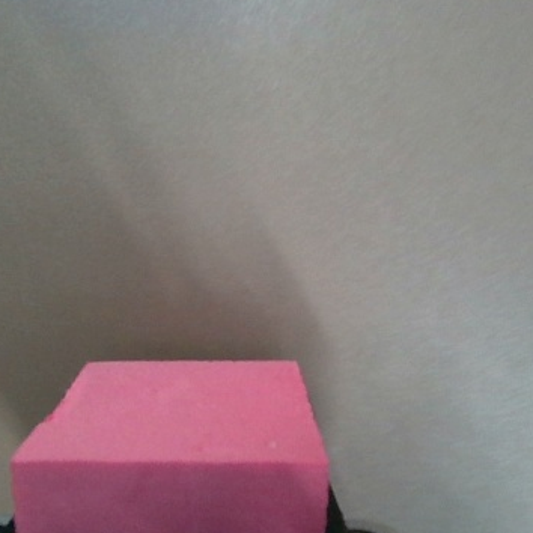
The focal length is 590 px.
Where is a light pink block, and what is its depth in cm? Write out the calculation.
Position in the image: (172, 482)
Edge pixels: (15, 500), (327, 500)
Size in the image = 327 - 15 = 312 px
Real size ≈ 5.9 cm
Distance from the camera = focal length × real size / size in the image = 590 × 5.9 / 312 = 11.2 cm
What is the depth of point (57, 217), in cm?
17.1
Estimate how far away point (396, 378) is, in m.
0.170
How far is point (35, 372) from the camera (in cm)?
18.0
